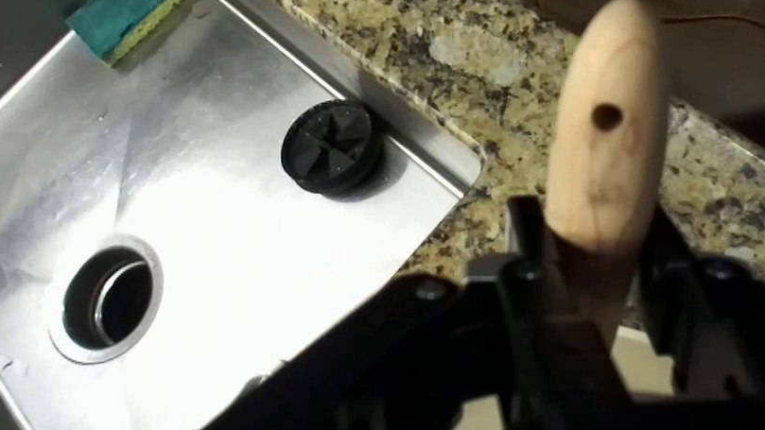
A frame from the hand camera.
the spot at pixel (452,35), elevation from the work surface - 0.00m
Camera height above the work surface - 0.35m
